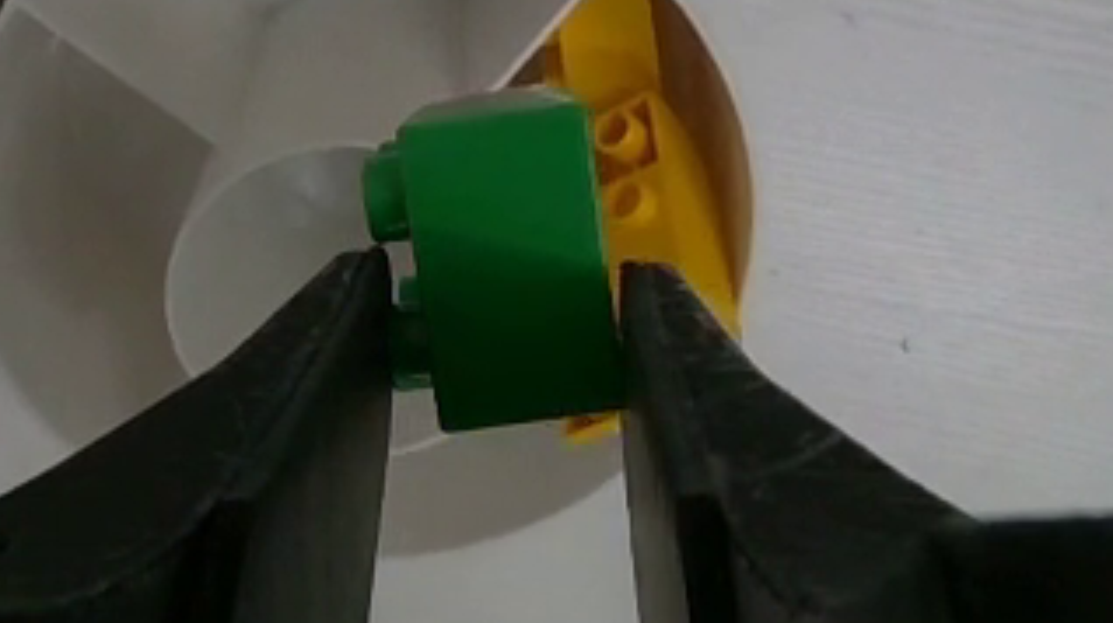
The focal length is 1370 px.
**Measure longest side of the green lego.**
3.4 cm

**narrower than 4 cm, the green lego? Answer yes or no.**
yes

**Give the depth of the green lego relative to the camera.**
14.4 cm

